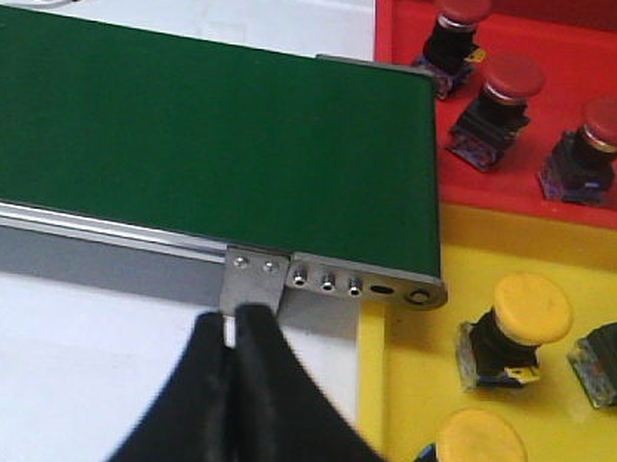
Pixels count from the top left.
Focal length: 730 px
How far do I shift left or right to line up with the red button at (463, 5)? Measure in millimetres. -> Right 154 millimetres
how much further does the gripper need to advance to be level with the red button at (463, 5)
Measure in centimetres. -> 40.7 centimetres
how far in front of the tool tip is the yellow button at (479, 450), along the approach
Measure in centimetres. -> 14.9 centimetres
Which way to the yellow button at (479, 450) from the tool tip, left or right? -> Right
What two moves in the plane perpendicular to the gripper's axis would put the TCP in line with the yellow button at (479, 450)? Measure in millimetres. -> Right 102 millimetres, then down 149 millimetres
